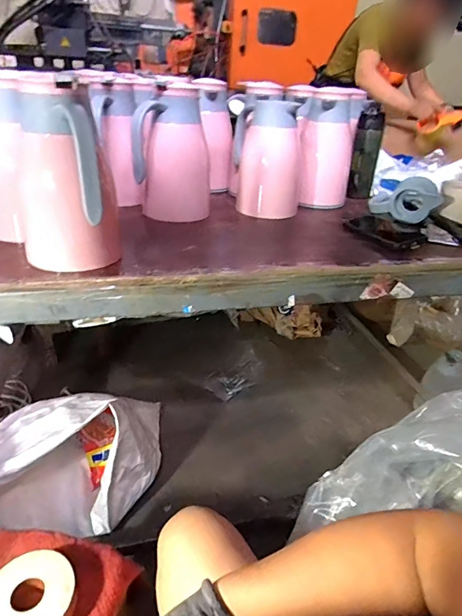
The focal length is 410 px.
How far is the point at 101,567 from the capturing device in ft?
1.75

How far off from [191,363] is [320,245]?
0.85 metres

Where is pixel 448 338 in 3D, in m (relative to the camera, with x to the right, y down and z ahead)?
(0.903, 0.128, 1.715)

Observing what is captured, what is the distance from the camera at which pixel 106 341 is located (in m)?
1.53

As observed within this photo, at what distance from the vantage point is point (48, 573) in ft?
1.61

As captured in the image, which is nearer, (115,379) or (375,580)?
(375,580)

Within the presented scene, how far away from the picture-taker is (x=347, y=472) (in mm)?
624

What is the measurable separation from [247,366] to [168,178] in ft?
2.91

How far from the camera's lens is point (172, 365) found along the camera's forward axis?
1.54 metres

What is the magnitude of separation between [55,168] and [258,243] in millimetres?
457

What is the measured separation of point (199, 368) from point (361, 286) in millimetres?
960

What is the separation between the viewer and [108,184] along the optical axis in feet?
2.00

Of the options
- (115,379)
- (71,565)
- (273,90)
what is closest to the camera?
(71,565)

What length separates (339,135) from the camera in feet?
3.06

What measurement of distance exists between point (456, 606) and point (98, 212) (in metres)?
0.52

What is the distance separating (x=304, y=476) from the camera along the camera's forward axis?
1.13 m

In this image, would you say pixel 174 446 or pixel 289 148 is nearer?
pixel 289 148

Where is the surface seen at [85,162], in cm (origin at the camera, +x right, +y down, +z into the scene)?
(-17.7, -17.7, 50.4)

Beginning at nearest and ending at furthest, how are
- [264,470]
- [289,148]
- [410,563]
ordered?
[410,563] < [289,148] < [264,470]

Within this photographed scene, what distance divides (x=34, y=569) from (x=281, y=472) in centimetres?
74.3

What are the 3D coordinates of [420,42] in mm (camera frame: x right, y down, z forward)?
(827, -1161, 1802)

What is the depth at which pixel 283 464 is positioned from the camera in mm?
1135

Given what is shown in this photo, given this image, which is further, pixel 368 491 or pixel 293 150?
pixel 293 150
